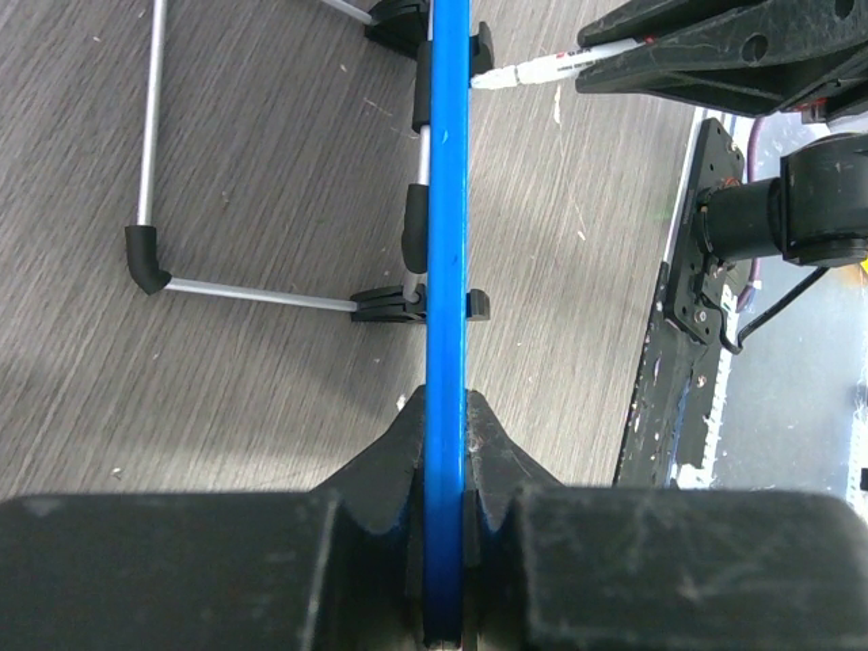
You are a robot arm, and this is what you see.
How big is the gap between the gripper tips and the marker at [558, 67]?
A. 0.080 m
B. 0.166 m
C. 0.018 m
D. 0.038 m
B
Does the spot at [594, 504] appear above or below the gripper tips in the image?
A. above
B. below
B
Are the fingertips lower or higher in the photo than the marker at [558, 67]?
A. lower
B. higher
A
